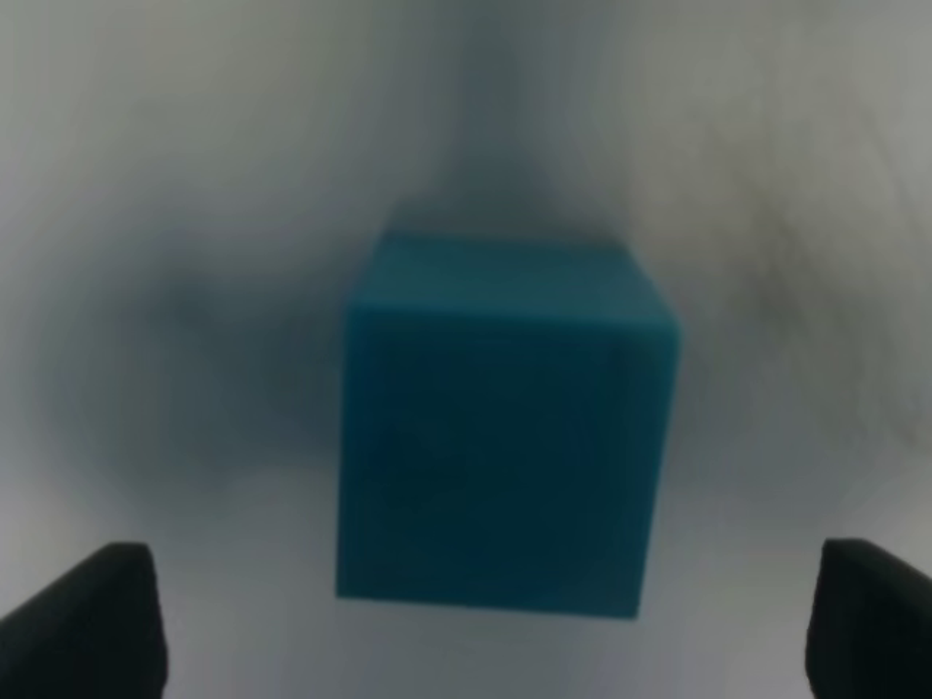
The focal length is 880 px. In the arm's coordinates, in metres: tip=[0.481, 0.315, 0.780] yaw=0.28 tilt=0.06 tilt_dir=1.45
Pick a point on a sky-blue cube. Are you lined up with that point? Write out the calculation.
Sky-blue cube: pixel (503, 421)
Spot straight below the gripper: (498, 570)
Offset right in the image ~ 0.000 m
Offset up in the image ~ 0.026 m
Image right, in the arm's axes = (cos(yaw), sin(yaw)) = (cos(0.28), sin(0.28)) = (0.961, 0.276)
Image up, in the arm's axes = (-sin(yaw), cos(yaw)) = (-0.276, 0.961)
Move = offset right * image right + offset up * image up = 0.000 * (0.961, 0.276) + 0.026 * (-0.276, 0.961) = (-0.007, 0.025) m
New position = tip + move = (0.481, 0.315) + (-0.007, 0.025) = (0.474, 0.340) m
Distance to move = sqrt((-0.007)**2 + 0.025**2) = 0.026 m
Lined up (within 0.02 m)? 0.026 >= 0.02, so no
